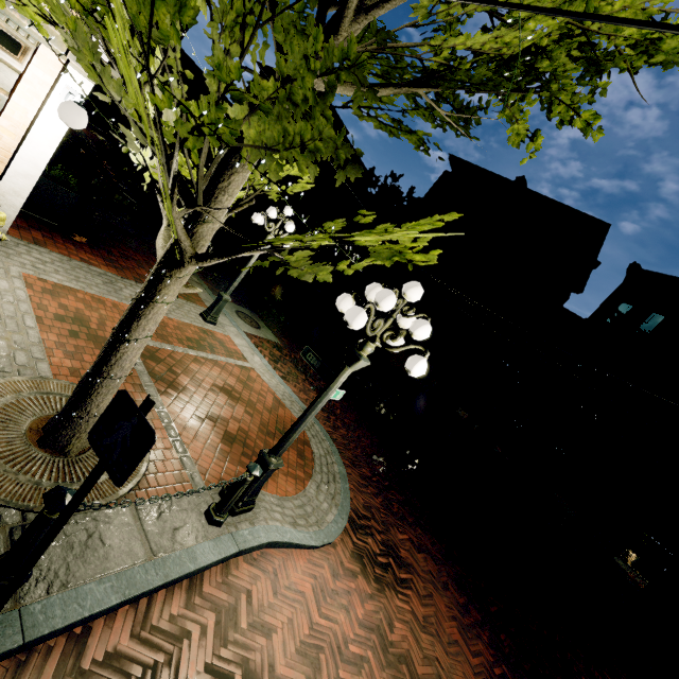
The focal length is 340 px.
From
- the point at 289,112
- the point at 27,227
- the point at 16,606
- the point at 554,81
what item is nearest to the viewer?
the point at 289,112

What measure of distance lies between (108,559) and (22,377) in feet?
7.81

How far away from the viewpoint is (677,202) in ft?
224

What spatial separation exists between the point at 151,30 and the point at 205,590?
14.7 feet

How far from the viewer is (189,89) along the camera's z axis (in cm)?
3338

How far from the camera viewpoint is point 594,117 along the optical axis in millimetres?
3676

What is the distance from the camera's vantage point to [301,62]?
80.4 inches

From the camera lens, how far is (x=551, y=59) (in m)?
3.10

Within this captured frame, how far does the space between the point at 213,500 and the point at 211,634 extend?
1408 millimetres

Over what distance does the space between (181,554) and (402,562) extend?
14.6 feet

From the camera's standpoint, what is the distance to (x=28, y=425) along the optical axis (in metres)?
3.48

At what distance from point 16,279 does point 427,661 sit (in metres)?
8.25

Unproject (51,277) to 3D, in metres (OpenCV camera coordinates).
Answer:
(-5.01, -1.08, 5.90)

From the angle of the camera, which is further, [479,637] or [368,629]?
[479,637]

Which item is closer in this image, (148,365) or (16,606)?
(16,606)

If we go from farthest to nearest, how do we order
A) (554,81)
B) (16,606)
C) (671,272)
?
(671,272) > (554,81) > (16,606)

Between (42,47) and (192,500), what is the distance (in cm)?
586

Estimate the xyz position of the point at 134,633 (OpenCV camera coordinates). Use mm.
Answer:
(-1698, 2436, 2809)

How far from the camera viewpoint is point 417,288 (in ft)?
12.8

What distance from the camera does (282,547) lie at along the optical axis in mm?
4637

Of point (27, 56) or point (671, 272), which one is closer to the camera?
point (27, 56)

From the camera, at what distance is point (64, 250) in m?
7.02

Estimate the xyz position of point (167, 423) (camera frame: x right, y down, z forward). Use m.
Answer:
(-2.48, 1.21, 4.88)
